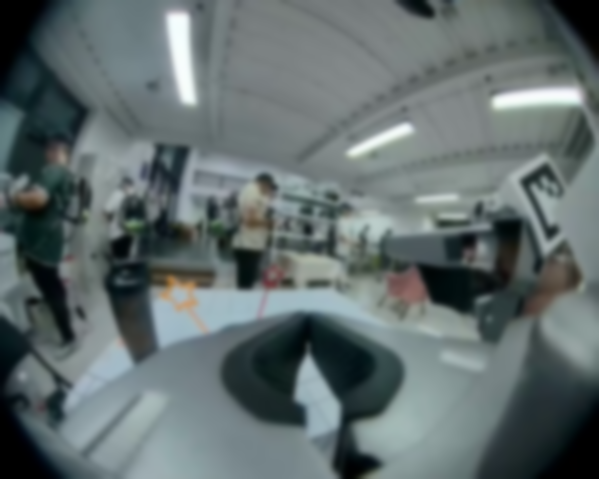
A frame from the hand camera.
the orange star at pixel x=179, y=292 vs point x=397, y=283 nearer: The orange star at pixel x=179, y=292.
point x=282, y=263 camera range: 207 centimetres.
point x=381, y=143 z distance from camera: 178 centimetres.
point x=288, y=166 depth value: 333 centimetres.
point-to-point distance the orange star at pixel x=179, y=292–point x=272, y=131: 291 centimetres.
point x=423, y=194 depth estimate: 371 centimetres.
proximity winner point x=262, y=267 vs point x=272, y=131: Point x=272, y=131.
